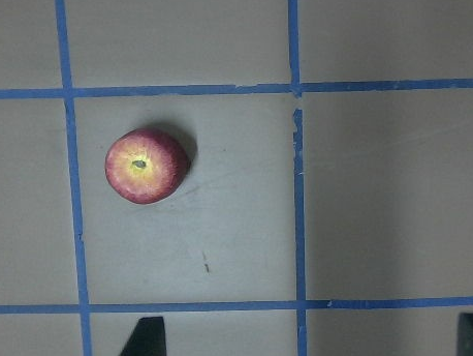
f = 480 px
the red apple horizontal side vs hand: Left.
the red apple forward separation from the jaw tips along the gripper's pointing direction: 11.5 inches.
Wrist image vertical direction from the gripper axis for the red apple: Up.
